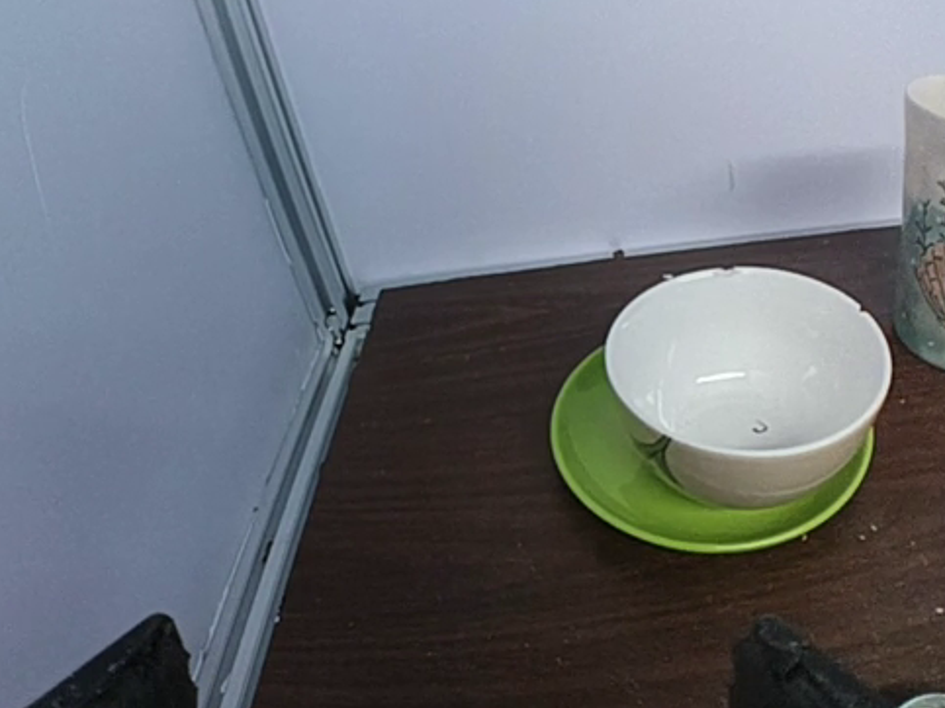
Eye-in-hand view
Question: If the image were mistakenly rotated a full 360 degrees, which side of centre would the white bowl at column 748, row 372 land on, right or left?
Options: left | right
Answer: right

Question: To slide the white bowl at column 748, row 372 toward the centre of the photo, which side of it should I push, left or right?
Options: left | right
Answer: right

